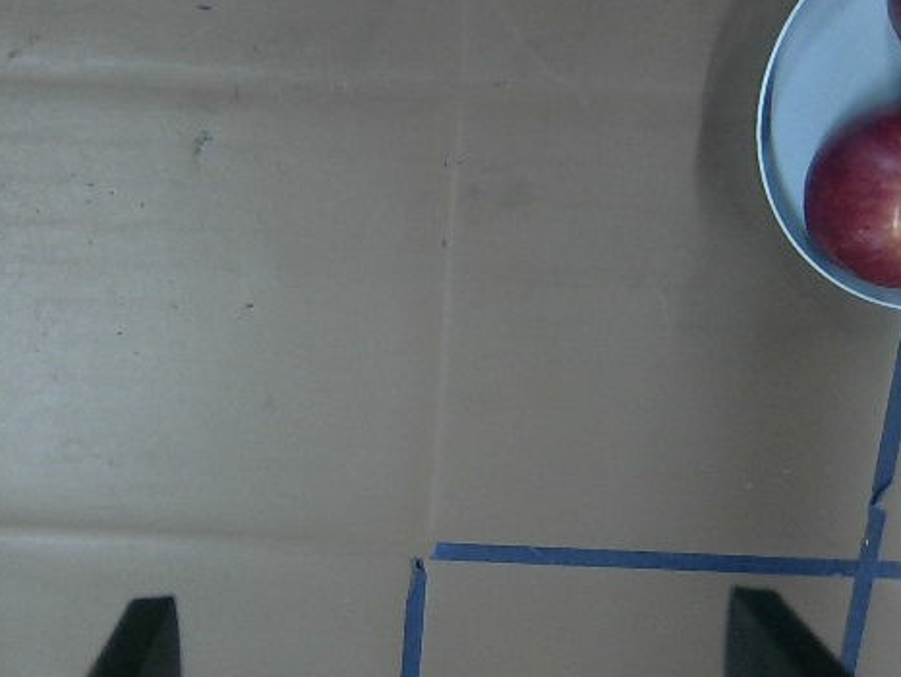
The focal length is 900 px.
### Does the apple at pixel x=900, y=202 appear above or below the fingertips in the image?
Above

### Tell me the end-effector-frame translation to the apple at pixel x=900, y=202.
19.4 cm to the right / 7.3 cm up / 20.9 cm forward

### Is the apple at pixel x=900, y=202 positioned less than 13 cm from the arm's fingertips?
Nope

